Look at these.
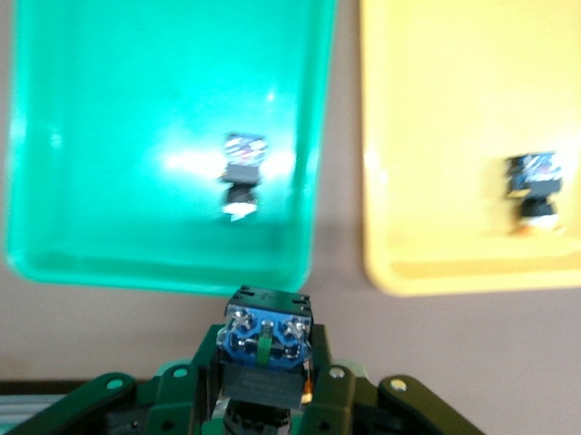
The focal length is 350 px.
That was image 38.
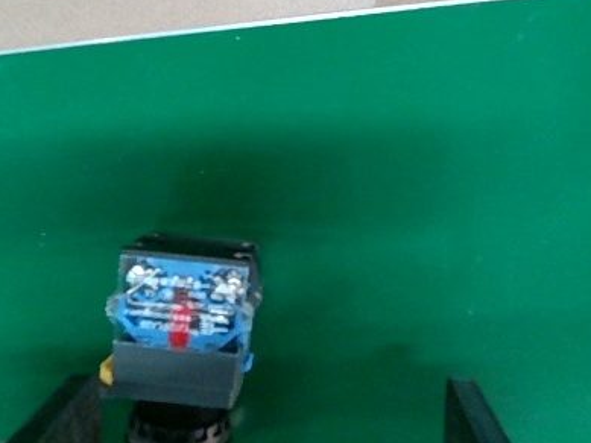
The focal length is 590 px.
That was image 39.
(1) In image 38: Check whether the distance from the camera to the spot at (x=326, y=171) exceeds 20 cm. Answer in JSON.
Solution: {"estimate": true}
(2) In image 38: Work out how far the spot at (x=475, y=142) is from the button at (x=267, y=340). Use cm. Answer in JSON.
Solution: {"estimate_cm": 30.2}
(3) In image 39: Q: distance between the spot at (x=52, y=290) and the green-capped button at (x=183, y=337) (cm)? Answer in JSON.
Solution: {"estimate_cm": 5.7}
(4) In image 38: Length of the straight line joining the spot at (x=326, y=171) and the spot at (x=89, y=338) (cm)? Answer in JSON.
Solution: {"estimate_cm": 26.8}
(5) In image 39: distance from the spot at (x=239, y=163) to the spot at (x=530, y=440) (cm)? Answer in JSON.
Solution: {"estimate_cm": 12.1}
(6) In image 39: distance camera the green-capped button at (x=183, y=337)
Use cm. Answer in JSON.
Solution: {"estimate_cm": 14.1}
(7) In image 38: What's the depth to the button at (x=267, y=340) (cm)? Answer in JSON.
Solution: {"estimate_cm": 13.5}
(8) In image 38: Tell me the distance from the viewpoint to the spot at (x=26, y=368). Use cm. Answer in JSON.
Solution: {"estimate_cm": 31.8}
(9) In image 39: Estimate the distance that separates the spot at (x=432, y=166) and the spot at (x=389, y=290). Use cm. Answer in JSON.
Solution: {"estimate_cm": 3.8}
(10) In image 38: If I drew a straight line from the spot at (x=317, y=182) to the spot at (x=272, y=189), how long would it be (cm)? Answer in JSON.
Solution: {"estimate_cm": 4.2}
